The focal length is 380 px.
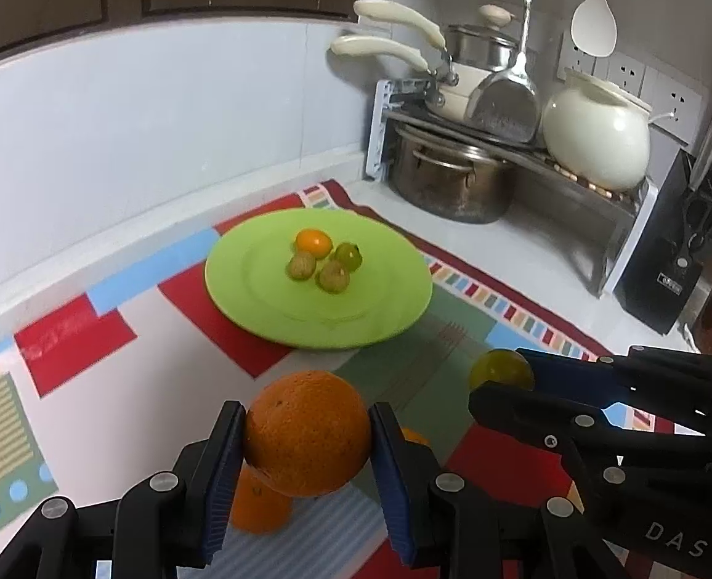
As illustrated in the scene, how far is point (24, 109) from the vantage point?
0.184 metres

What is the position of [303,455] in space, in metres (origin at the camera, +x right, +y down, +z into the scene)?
(-0.013, 0.043, 0.091)

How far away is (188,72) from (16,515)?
0.400 metres

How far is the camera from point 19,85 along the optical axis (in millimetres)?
169

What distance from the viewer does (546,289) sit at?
42.8 centimetres

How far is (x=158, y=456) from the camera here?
0.209 m

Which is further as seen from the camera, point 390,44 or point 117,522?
point 390,44

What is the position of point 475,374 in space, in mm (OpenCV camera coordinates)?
(51, 35, 152)

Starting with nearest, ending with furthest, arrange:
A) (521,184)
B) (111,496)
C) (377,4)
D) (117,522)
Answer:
(117,522)
(111,496)
(377,4)
(521,184)

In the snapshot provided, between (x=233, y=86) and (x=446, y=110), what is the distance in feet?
0.914

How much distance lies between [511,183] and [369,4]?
31.4cm

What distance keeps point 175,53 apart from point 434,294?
13.72 inches

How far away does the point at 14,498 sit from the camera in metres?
0.148

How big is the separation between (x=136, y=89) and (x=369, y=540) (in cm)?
39.4

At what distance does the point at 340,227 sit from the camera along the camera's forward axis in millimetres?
436

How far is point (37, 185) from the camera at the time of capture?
0.735ft

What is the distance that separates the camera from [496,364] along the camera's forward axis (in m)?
0.146

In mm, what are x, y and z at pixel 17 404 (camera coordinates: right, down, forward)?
(-270, 90, 203)

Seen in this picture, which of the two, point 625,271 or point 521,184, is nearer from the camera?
point 625,271

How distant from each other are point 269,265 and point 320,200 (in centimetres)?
15.2

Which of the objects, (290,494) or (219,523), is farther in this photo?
(290,494)

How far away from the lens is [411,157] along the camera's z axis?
1.641 feet

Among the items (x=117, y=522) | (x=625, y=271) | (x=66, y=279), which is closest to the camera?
(x=117, y=522)
